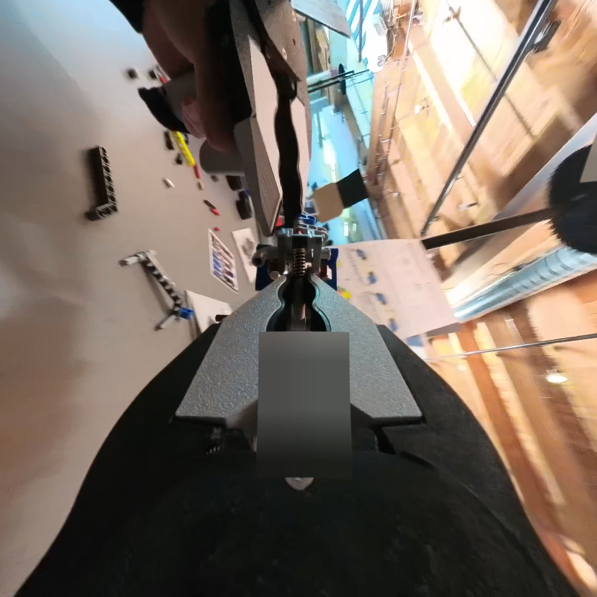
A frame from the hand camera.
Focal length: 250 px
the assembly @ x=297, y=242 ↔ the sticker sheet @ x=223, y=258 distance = 29.7 cm
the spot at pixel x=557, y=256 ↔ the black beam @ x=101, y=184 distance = 282.7 cm
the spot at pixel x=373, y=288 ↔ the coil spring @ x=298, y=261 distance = 54.8 cm
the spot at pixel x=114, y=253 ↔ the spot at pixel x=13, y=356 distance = 9.7 cm
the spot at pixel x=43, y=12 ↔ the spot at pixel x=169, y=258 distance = 19.2 cm
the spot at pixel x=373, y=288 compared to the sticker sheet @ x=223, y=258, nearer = The sticker sheet @ x=223, y=258
